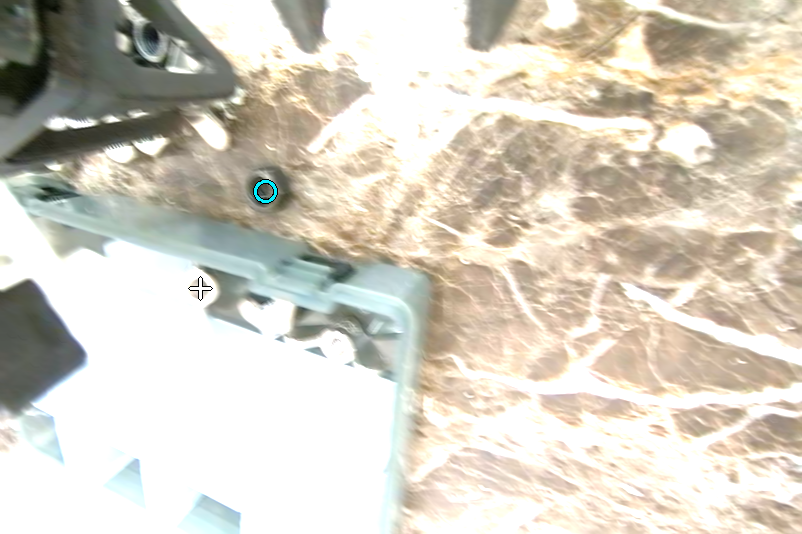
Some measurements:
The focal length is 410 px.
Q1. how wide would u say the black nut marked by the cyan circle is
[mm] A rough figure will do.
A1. 25 mm.

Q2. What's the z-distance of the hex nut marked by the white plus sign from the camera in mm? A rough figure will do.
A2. 236 mm.

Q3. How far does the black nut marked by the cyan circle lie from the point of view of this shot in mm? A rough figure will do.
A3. 217 mm.

